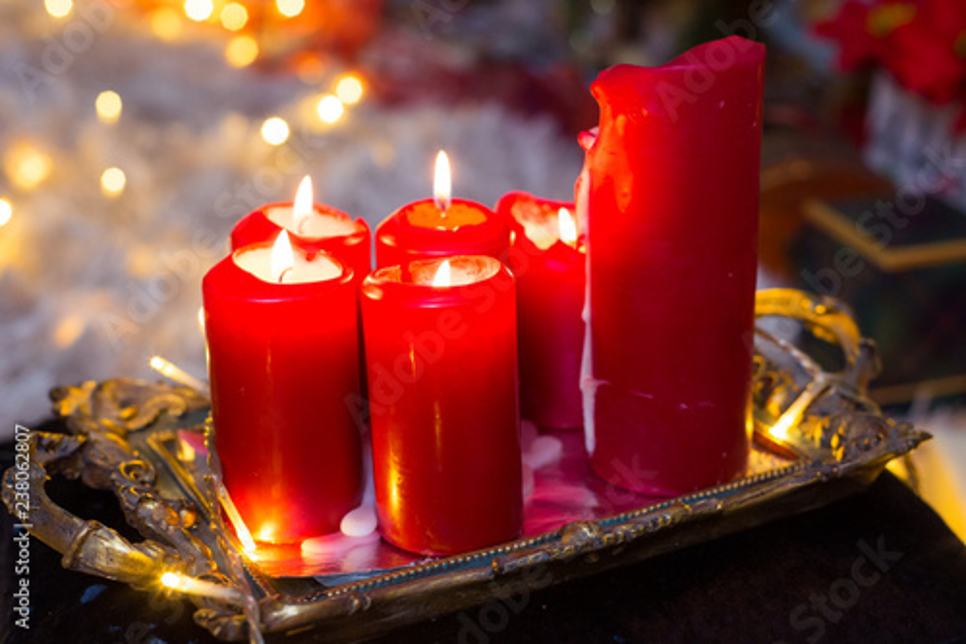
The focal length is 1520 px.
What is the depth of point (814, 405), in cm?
67.7
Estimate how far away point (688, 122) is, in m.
0.58
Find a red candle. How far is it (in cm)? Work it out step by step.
Pixel: (675, 269)
Edge pixels: (659, 494), (686, 53)
Span in the image = sqrt((686 - 659)^2 + (494 - 53)^2) = 442 px
Actual span ≈ 17.5 cm
Depth = focal length * actual span / span in the image = 1520 * 17.5 / 442 = 60.2 cm
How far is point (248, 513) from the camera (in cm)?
60.3
